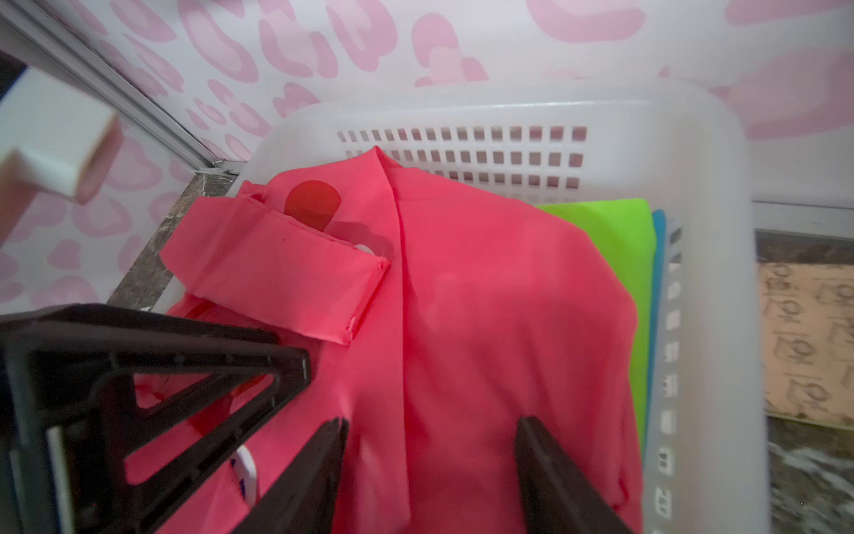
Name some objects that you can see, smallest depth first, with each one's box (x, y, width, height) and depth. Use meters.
1. green folder: [538, 199, 118, 248], 0.111 m
2. white plastic basket: [231, 80, 538, 454], 0.118 m

